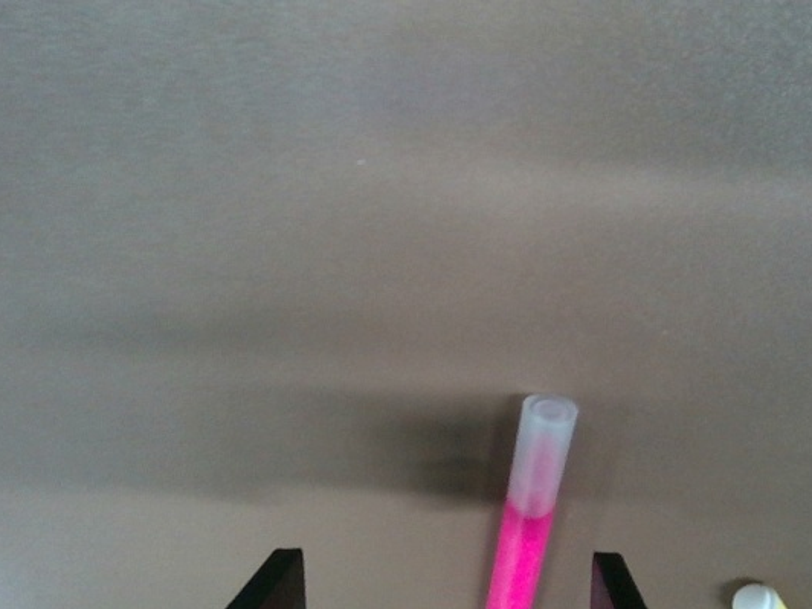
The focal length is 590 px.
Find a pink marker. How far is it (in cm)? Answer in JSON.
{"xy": [548, 415], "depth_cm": 16.8}
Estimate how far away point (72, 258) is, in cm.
15.7
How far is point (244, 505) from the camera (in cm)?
20.1
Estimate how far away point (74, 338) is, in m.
0.170
